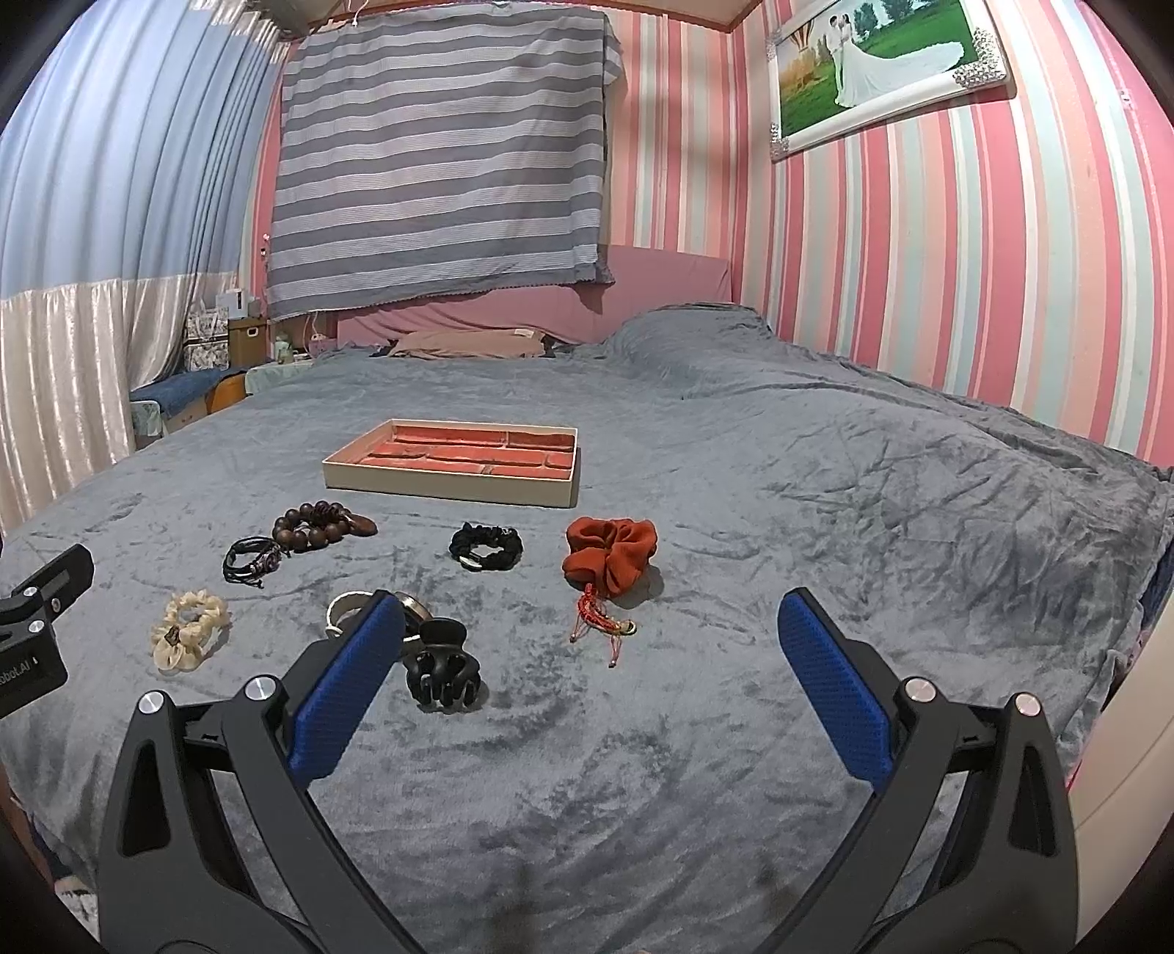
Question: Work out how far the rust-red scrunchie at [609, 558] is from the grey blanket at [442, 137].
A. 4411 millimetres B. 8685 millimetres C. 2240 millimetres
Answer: C.

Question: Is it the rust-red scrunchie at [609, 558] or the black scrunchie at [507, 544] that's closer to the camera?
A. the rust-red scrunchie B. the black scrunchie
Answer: A.

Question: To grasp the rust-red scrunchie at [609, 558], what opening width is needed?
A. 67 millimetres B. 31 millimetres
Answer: A.

